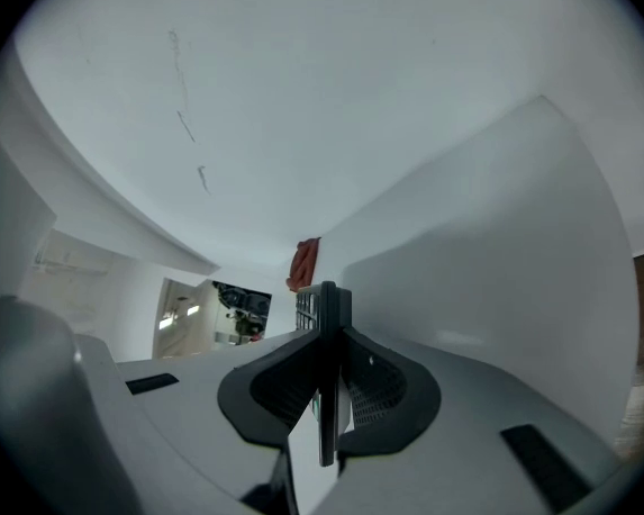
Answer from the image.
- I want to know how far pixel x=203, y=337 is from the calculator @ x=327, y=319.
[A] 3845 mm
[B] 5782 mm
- B
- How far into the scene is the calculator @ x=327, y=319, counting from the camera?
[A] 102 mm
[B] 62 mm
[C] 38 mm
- A
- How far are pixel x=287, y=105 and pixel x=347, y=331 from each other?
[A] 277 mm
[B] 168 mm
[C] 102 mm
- B
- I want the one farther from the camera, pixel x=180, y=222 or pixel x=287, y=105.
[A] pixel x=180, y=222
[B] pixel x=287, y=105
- A
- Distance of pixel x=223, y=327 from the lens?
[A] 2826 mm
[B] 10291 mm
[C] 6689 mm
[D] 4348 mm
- D
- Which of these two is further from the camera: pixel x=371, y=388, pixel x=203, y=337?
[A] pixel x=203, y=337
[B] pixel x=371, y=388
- A
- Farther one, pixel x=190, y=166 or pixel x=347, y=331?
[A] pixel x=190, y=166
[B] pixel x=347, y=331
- A
